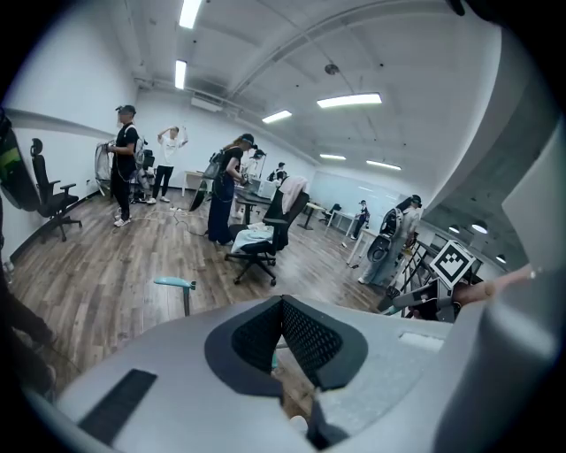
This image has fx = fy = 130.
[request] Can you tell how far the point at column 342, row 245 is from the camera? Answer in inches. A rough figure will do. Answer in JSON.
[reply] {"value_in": 141}
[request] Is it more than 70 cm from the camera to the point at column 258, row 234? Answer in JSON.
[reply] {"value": true}
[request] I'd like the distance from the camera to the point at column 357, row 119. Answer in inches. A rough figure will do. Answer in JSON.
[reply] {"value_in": 121}
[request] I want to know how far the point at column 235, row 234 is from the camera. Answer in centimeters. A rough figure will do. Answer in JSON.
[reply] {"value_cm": 128}
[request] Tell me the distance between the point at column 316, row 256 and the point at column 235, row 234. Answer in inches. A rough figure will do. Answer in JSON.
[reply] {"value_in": 66}
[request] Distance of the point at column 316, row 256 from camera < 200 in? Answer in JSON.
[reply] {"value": true}
